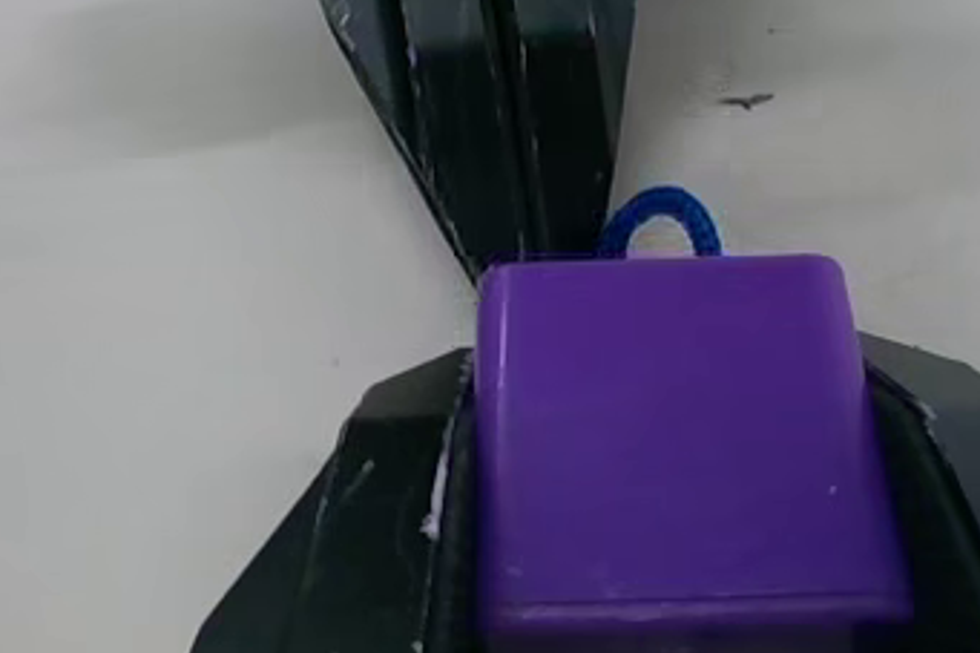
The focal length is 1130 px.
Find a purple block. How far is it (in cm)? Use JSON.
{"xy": [676, 438], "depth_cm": 7.8}
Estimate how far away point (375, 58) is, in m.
0.103
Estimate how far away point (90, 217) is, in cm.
12.7
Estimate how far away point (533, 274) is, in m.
0.087
